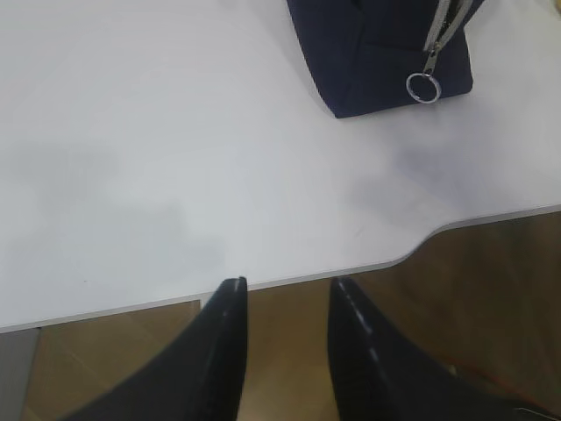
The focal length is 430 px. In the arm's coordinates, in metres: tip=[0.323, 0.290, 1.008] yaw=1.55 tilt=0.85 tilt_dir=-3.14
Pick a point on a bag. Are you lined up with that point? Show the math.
Bag: at (379, 54)
Going straight down, the gripper lands at: (292, 386)
Error right in the picture ≈ 0.070 m
Error up in the picture ≈ 0.241 m
Picture right, in the arm's axes = (cos(yaw), sin(yaw)) = (cos(1.55), sin(1.55)) = (0.021, 1.000)
Picture up, in the arm's axes = (-sin(yaw), cos(yaw)) = (-1.000, 0.021)
Move = error right · picture right + error up · picture up = 0.070 · (0.021, 1.000) + 0.241 · (-1.000, 0.021) = (-0.240, 0.075) m
Target = tip + move = (0.323, 0.290) + (-0.240, 0.075) = (0.083, 0.365) m
Distance to move = √((-0.240)² + 0.075²) = 0.251 m
Lined up (within 0.02 m)? 0.251 ≥ 0.02, so no
